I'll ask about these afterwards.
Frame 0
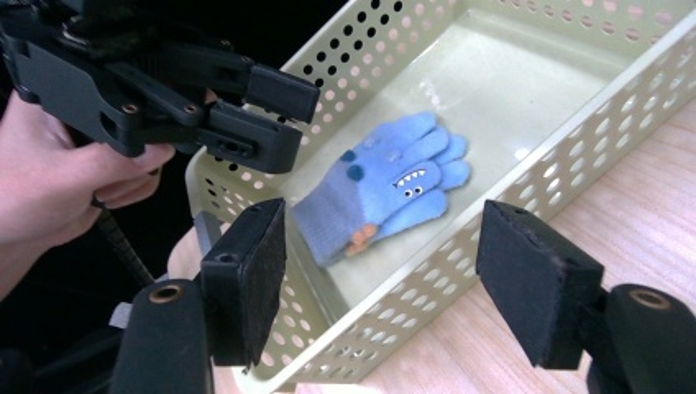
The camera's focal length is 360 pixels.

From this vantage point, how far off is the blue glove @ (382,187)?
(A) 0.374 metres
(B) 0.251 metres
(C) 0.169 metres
(B) 0.251 metres
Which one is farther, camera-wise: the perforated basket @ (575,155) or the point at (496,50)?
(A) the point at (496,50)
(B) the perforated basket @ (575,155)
(A) the point at (496,50)
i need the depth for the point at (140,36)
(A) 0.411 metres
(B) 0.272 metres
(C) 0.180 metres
(C) 0.180 metres
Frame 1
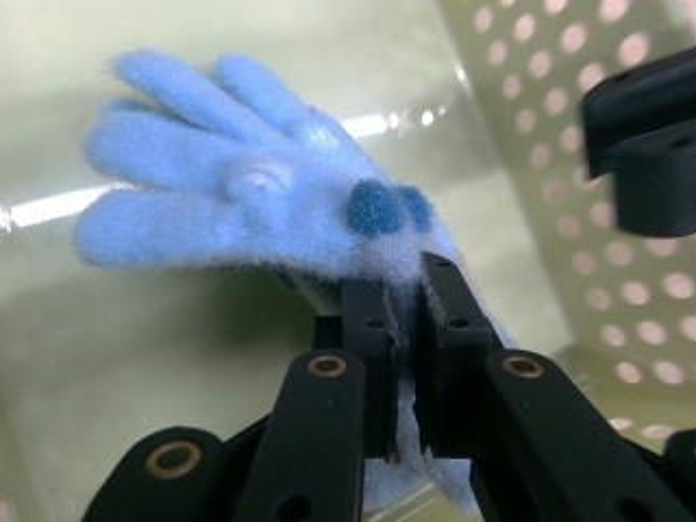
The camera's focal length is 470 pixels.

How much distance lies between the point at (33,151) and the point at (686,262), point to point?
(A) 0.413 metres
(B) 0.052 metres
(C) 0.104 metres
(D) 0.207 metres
(D) 0.207 metres
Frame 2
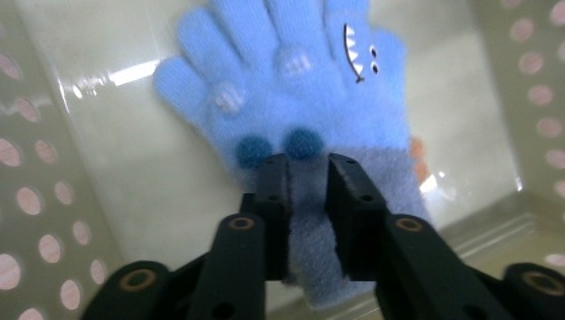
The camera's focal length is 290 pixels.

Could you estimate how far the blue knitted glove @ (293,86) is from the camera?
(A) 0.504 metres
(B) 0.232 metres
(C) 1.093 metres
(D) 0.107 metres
(D) 0.107 metres
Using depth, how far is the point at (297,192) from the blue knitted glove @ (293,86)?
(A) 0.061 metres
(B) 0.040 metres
(B) 0.040 metres
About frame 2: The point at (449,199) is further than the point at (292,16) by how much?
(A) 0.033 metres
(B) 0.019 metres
(A) 0.033 metres
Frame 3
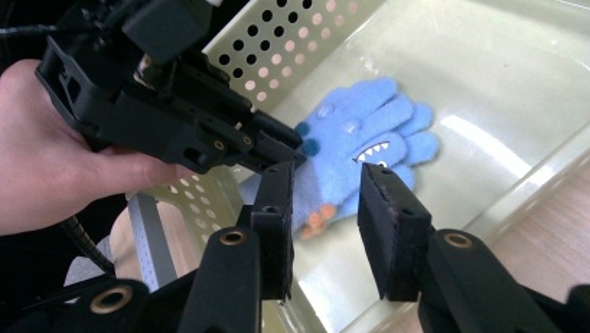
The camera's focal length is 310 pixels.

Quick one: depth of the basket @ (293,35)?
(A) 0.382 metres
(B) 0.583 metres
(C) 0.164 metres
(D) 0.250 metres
(D) 0.250 metres
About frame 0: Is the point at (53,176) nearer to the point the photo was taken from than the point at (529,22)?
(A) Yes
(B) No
(A) Yes
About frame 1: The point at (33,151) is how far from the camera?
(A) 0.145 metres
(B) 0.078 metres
(A) 0.145 metres
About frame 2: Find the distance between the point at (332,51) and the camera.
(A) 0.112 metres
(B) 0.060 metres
(A) 0.112 metres
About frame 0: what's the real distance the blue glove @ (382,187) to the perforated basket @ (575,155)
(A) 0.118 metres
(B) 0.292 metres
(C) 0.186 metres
(A) 0.118 metres
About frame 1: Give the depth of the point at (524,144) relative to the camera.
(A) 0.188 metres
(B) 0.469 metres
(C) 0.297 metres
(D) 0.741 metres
(A) 0.188 metres
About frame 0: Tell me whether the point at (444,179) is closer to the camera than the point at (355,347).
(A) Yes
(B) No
(B) No
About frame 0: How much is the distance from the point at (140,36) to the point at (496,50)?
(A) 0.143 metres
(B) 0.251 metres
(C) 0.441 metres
(B) 0.251 metres
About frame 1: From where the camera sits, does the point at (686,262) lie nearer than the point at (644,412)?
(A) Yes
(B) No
(A) Yes
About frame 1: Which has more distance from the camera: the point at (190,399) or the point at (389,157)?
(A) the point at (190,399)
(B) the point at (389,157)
(B) the point at (389,157)
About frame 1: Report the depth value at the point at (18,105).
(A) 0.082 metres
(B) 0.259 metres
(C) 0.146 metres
(C) 0.146 metres
